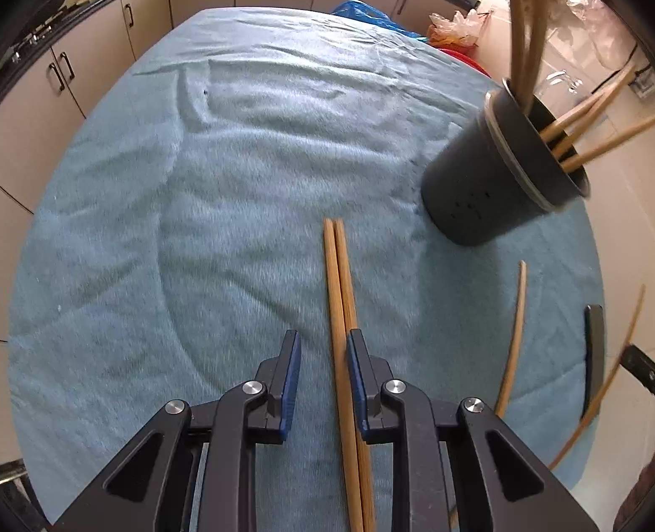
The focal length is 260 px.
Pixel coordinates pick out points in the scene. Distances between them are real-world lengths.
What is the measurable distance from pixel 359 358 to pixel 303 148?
0.137 meters

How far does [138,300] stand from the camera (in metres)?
0.113

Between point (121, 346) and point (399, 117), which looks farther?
point (399, 117)

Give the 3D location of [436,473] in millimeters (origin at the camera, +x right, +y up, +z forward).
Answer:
(25, -47, 40)

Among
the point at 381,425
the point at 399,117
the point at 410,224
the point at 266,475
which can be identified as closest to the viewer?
the point at 381,425

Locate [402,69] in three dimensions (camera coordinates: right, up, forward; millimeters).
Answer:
(91, 236, 233)

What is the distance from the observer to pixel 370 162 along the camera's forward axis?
0.171 m

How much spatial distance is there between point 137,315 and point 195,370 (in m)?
0.044

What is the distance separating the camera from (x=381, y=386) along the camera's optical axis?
0.253ft

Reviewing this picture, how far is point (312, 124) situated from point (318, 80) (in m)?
0.067

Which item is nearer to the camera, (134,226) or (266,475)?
(266,475)

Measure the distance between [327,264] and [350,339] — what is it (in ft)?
0.145

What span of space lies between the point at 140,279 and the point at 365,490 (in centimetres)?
17.5

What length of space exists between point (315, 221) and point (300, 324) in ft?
0.195

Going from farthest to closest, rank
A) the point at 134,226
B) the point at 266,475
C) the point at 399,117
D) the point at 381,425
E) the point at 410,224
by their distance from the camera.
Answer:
the point at 399,117
the point at 410,224
the point at 134,226
the point at 266,475
the point at 381,425

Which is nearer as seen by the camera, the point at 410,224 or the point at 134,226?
the point at 134,226

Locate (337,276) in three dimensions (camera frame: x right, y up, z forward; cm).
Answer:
(0.5, -0.6, 13.9)

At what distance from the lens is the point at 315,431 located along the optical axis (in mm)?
115

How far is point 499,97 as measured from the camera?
89mm

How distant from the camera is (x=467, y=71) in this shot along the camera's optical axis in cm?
29.1

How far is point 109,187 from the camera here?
124mm

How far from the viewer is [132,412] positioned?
9.4cm

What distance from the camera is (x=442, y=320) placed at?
0.149m
